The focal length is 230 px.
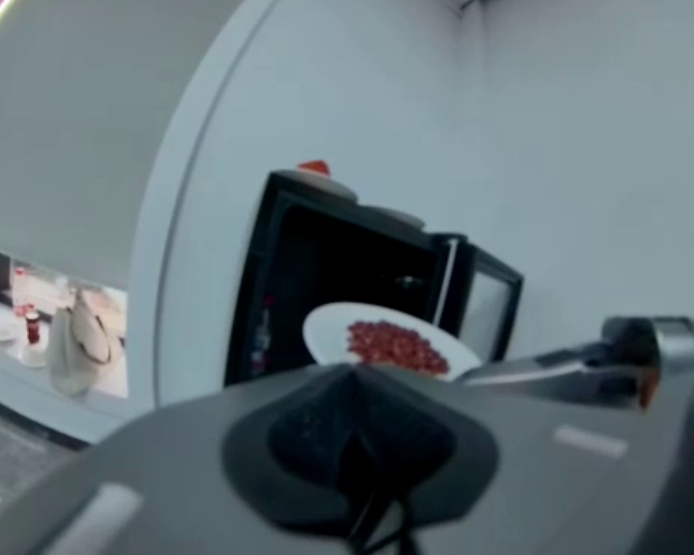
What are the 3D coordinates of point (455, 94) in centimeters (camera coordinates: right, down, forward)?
(51.9, -85.5, 81.0)

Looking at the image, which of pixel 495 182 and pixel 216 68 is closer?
pixel 216 68

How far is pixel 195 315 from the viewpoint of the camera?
57.7 centimetres

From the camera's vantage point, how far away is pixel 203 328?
588 mm

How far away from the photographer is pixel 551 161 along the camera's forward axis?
532mm

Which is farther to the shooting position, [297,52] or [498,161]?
[498,161]

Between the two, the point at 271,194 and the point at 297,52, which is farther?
the point at 297,52

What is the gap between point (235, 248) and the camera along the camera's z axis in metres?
0.59

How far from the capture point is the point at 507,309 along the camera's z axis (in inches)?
23.63

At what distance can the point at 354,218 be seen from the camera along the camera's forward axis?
337mm

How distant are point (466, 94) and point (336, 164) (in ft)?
2.61

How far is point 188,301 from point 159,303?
0.276 ft

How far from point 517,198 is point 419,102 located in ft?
1.79

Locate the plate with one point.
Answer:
(330, 334)

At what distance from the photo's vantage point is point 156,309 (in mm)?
530

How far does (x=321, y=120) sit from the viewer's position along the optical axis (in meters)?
0.62

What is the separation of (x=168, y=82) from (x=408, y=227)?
0.92 meters

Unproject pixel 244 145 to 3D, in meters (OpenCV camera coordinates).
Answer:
(-0.297, -0.369, 0.554)
